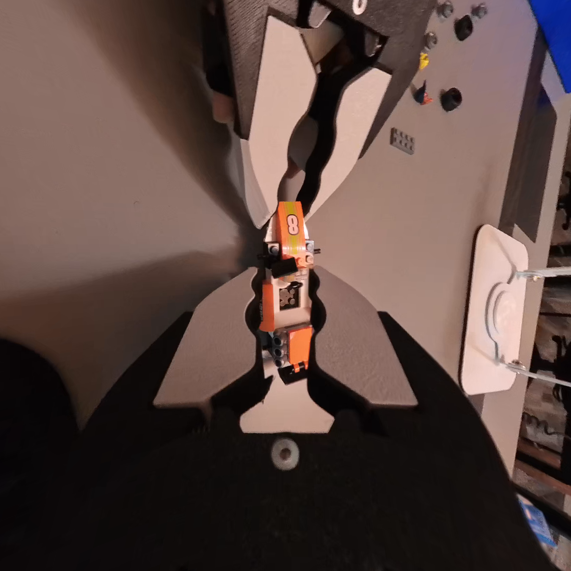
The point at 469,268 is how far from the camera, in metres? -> 0.31 metres
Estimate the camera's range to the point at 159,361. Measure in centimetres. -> 7 centimetres
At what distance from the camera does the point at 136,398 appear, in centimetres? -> 6 centimetres
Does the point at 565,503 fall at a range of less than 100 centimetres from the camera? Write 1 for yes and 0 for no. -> 0
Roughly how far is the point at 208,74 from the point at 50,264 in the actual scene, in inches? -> 5 inches
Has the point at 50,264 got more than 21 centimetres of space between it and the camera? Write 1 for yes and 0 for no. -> 0
